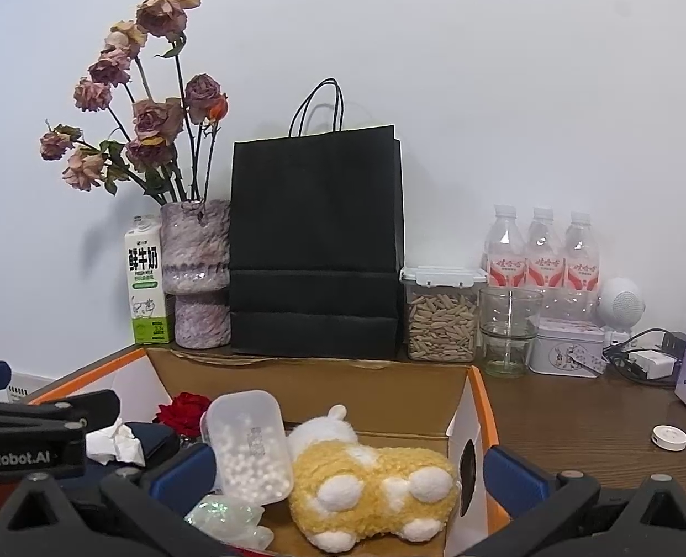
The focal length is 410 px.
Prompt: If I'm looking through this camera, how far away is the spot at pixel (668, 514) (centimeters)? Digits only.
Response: 5.7

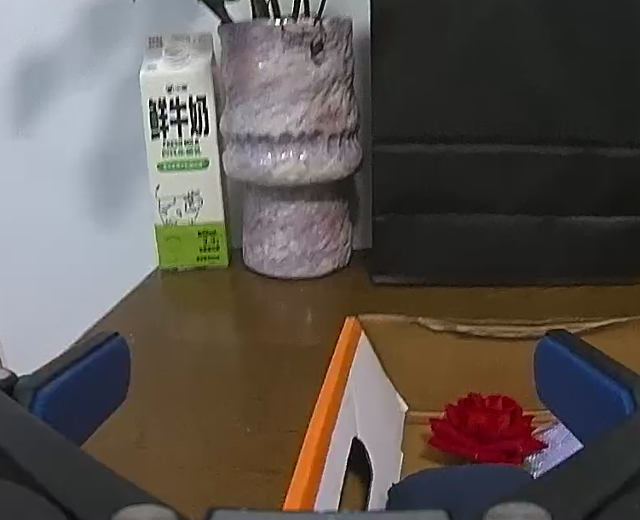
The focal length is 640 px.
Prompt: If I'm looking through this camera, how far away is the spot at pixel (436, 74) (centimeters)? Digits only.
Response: 53.2

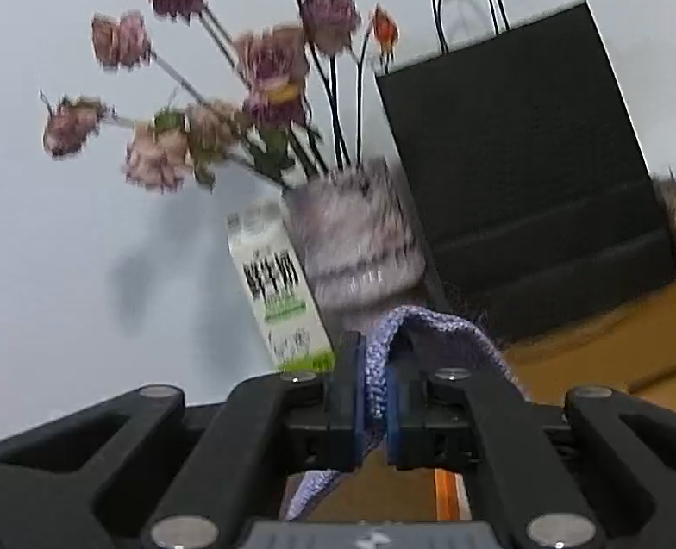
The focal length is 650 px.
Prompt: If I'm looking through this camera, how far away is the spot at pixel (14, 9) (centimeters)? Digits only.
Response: 87.1

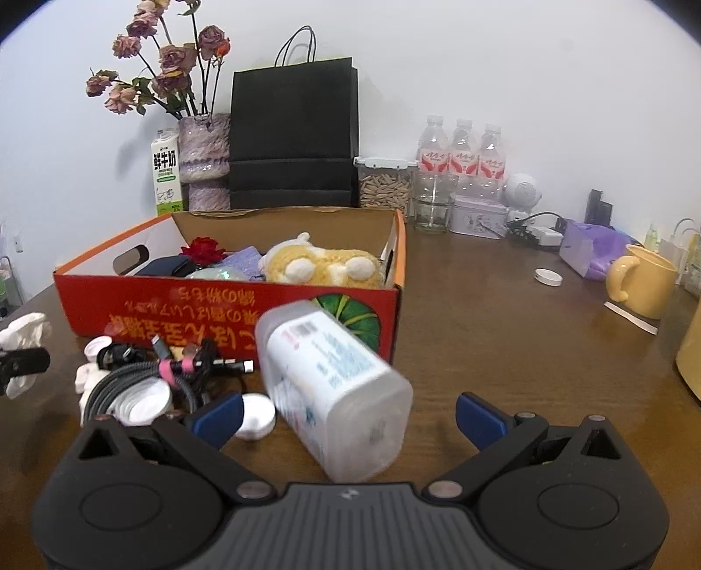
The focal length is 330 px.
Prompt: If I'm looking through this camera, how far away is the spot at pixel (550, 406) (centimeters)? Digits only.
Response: 19.9

